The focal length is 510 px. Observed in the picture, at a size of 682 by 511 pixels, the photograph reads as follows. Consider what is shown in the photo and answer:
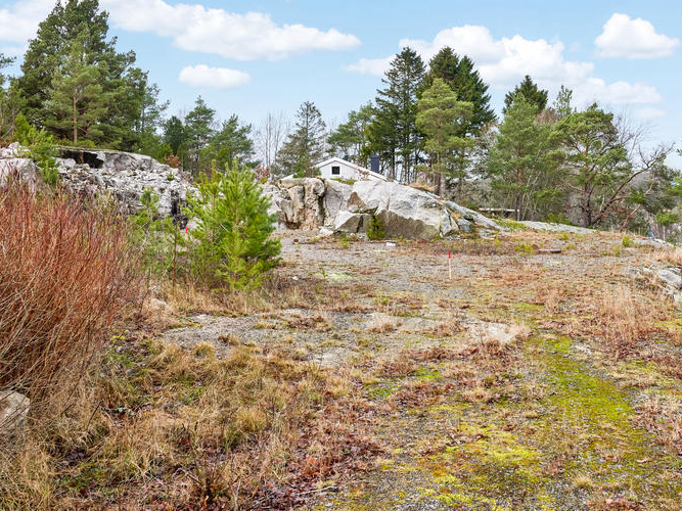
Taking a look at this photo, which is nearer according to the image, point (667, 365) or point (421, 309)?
point (667, 365)

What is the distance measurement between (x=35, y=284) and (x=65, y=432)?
132 centimetres

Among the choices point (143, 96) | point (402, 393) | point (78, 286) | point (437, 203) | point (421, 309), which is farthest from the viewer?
point (143, 96)

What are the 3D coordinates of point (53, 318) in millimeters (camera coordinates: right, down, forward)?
(-2350, 509, 4637)

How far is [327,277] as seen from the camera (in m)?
13.3

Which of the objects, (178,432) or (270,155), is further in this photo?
(270,155)

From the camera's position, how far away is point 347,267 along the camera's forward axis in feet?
50.0

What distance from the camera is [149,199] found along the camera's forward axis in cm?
1025

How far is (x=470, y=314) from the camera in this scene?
9417 mm

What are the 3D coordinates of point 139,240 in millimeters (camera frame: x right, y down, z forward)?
(-3355, -273, 9205)

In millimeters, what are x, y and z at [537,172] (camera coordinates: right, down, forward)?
(14037, -5943, 34841)

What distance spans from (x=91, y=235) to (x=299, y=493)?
336 cm

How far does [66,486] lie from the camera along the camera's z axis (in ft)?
13.2

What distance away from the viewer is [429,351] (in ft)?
23.8

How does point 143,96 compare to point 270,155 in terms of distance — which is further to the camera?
point 270,155

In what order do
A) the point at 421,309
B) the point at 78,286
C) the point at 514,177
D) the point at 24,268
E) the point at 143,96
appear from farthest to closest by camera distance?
the point at 143,96
the point at 514,177
the point at 421,309
the point at 78,286
the point at 24,268

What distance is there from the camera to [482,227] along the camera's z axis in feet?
85.4

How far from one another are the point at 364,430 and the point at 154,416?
191 cm

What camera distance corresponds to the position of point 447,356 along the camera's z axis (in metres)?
7.08

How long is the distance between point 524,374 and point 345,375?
224cm

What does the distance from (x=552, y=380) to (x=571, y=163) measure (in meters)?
30.6

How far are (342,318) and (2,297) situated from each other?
5879 mm

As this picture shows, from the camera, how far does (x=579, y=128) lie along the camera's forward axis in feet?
99.2
